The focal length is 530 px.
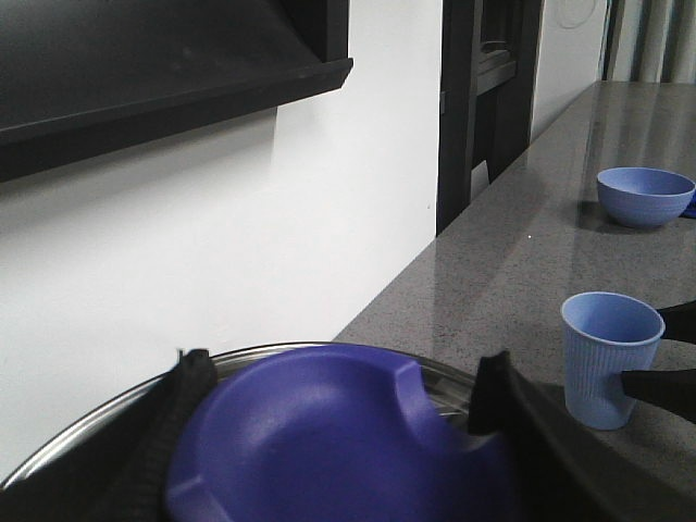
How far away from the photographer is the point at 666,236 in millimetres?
843

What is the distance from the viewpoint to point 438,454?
0.322ft

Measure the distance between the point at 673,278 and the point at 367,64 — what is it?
0.506 metres

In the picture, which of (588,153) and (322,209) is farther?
(588,153)

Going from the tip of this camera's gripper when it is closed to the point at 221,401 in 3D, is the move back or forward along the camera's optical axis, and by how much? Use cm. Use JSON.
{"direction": "back", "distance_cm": 1.7}

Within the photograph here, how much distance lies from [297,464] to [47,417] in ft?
0.951

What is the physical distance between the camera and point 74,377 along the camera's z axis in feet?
1.092

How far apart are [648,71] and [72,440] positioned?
2.393 m

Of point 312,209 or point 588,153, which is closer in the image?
point 312,209

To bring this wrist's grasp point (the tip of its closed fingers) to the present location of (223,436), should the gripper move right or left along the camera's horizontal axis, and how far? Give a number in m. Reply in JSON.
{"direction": "left", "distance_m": 0.022}

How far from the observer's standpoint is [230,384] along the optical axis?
0.103m

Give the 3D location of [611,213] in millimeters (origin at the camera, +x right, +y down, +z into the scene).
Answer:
(428, -42, 880)

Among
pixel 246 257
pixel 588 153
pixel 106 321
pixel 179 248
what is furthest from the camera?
pixel 588 153

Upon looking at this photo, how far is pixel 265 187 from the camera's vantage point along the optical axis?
46.1cm

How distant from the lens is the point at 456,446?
0.329 feet

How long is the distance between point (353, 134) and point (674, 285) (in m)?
0.479

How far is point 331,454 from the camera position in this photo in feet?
0.323

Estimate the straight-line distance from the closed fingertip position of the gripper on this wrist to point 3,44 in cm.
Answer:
20.9

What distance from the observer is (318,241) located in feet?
1.812

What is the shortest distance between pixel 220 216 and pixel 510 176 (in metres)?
0.845

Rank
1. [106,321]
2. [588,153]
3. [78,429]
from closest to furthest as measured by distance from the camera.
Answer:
[78,429]
[106,321]
[588,153]

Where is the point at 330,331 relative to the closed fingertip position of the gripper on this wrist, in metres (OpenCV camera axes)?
(-0.021, 0.073, 0.502)

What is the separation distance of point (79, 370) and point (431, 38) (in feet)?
1.869

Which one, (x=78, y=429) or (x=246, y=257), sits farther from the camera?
(x=246, y=257)

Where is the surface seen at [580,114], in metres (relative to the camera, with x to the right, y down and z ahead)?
(0.704, -0.380, 1.644)

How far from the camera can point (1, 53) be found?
0.717ft

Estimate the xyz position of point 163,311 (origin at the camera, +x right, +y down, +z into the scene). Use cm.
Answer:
(-13.3, 5.2, 38.6)
